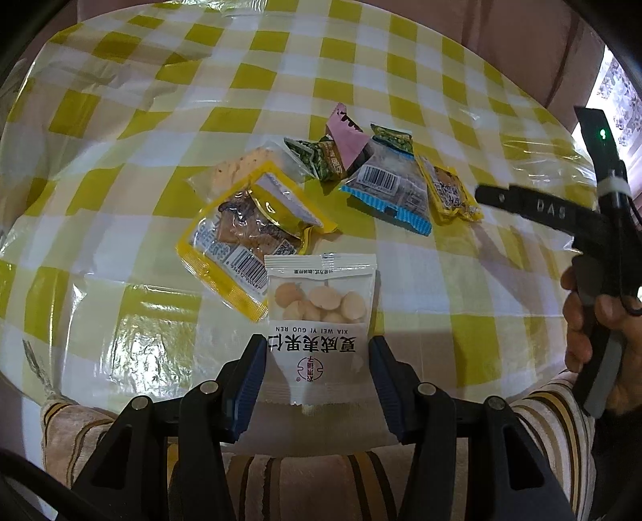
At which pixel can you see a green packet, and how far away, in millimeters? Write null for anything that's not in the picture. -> x=317, y=158, 178 millimeters
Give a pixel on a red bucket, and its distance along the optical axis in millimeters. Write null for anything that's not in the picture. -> null
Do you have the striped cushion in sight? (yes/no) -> yes
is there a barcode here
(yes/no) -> yes
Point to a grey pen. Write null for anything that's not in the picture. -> null
